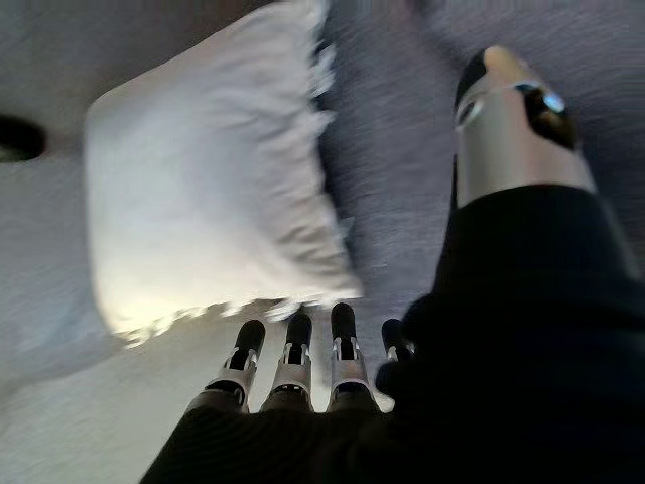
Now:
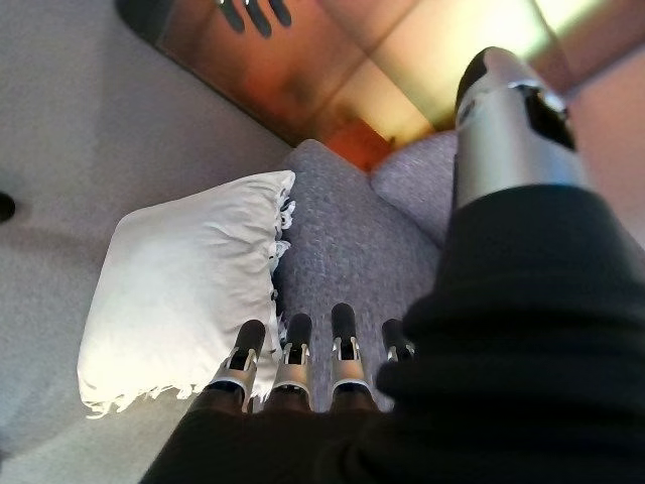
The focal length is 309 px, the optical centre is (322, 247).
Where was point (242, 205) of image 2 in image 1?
[261, 57]
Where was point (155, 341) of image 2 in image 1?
[189, 261]
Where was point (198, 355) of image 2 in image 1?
[249, 272]
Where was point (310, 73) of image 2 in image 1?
out of view
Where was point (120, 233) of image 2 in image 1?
[95, 127]
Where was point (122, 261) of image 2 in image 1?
[111, 165]
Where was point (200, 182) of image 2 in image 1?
[176, 46]
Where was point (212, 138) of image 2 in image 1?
out of view
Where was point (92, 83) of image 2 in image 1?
out of view
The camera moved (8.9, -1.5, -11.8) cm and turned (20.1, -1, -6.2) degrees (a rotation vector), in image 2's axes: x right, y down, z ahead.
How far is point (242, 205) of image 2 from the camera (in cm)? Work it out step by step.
In image 1: (261, 57)
Lens distortion: small
Corrected for the turn = (261, 57) rotated by (-20.1, 1, 6.2) degrees = (287, 180)
Parallax in x = 287 - 242 = 45 px
Pixels from centre = 287 - 322 = -35 px
Depth = (focal length * move right - pixels from centre * move ahead) / parallax = (309 * 8.9 - (-35) * (-11.8)) / 45 = (2750.1 - 413) / 45 = 2337.1 / 45 = 51.9 cm
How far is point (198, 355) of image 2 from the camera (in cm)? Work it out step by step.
In image 1: (249, 272)
Lens distortion: small
Corrected for the turn = (249, 272) rotated by (-20.1, 1, 6.2) degrees = (240, 380)
Parallax in x = 240 - 198 = 42 px
Pixels from centre = 240 - 322 = -82 px
Depth = (focal length * move right - pixels from centre * move ahead) / parallax = (309 * 8.9 - (-82) * (-11.8)) / 42 = (2750.1 - 967.6) / 42 = 1782.5 / 42 = 42.4 cm
